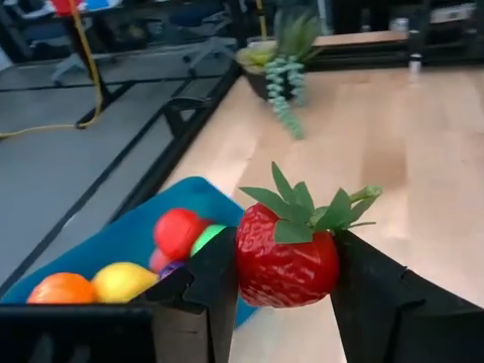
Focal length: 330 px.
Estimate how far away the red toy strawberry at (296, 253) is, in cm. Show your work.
Real span ≈ 3.1 cm
Edges: (285, 306), (310, 195)
Span in the image = sqrt((310 - 285)^2 + (306 - 195)^2) = 114 px
Depth = focal length * real span / span in the image = 330 * 3.1 / 114 = 9.0 cm
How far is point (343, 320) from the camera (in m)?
0.086
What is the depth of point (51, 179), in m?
2.037
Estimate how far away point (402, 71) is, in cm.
52.2
